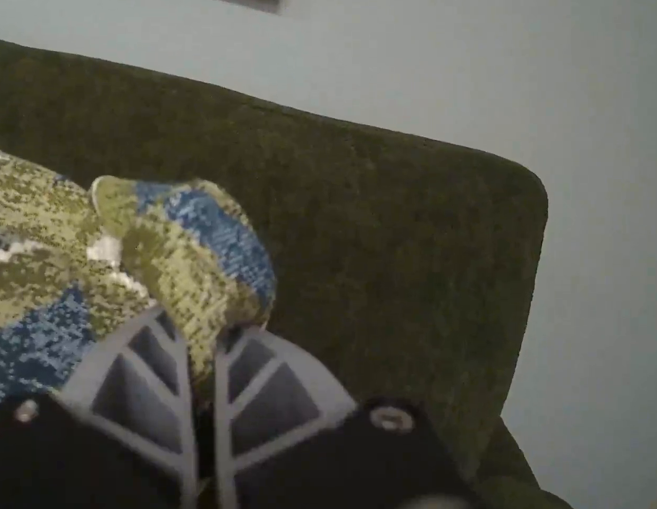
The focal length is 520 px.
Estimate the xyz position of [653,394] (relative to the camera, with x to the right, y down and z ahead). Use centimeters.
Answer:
(68.8, 30.2, 113.0)

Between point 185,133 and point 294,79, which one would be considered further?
point 294,79

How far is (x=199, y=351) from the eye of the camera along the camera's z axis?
4.01 inches

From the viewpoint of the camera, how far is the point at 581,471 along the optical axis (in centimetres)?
121.0

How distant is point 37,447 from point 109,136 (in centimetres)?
36.7

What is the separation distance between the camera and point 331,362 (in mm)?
431

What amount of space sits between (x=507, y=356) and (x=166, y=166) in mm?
351

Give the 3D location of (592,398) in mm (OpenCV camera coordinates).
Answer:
(536, 293, 1104)

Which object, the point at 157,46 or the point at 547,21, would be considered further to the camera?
the point at 547,21

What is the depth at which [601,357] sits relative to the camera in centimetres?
105.4

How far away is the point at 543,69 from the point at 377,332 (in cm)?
55.3

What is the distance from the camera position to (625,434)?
117.4 centimetres

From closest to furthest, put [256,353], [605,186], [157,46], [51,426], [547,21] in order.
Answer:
[51,426] → [256,353] → [157,46] → [547,21] → [605,186]

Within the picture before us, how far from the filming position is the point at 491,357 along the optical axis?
0.492m

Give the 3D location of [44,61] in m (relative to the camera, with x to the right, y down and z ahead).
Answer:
(-0.246, -0.168, 0.394)

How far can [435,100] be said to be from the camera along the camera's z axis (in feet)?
2.547

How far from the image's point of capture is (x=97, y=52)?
667 millimetres

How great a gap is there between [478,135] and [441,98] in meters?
0.087

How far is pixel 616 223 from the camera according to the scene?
36.13 inches

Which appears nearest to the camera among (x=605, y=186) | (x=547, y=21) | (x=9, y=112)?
(x=9, y=112)

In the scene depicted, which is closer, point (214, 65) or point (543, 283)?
point (214, 65)

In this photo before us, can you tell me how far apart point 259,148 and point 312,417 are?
358 mm

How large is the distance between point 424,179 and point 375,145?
5.2cm
